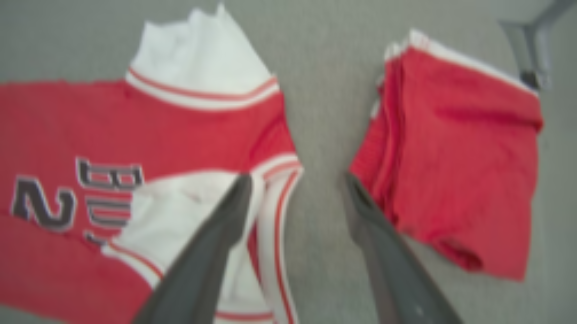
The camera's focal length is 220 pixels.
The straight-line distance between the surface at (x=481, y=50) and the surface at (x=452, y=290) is 249 millimetres.
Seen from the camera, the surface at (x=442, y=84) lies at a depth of 177 millimetres.
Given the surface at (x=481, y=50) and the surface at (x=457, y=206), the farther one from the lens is the surface at (x=481, y=50).
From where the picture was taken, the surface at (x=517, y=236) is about 163 millimetres away.
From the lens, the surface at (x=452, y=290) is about 178 millimetres away.
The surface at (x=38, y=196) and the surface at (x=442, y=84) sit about 385 millimetres from each other.
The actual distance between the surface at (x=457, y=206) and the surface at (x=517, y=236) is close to 55 millimetres.
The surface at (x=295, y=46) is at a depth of 239 millimetres.
